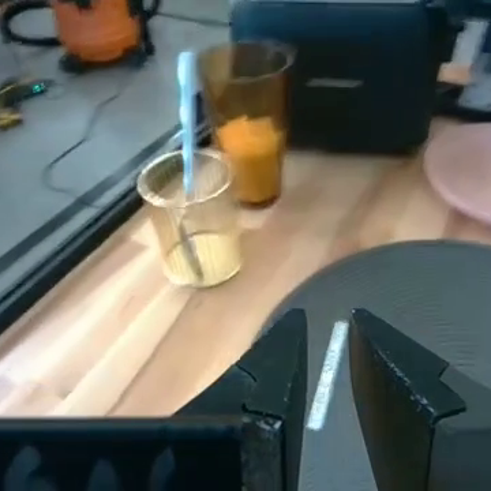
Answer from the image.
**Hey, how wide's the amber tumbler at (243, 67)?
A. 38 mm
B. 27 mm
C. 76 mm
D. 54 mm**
C

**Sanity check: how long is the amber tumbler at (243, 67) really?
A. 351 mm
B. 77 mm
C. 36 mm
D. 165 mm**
D

